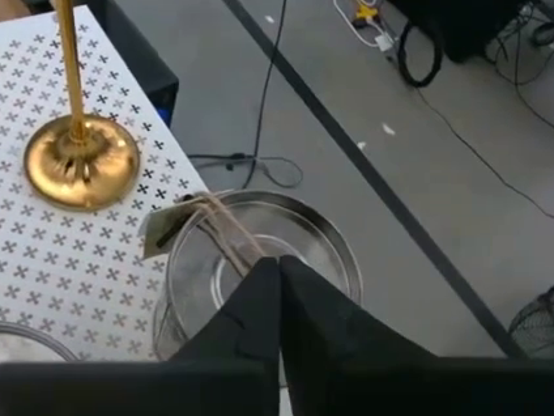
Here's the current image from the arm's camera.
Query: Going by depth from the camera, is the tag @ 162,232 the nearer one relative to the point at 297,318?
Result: No
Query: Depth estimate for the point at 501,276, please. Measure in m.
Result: 1.627
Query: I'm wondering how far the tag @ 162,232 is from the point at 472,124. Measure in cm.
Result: 205.4
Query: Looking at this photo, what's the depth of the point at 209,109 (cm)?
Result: 155.1
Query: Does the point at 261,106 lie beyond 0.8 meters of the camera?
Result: Yes
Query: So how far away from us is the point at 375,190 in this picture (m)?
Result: 1.625
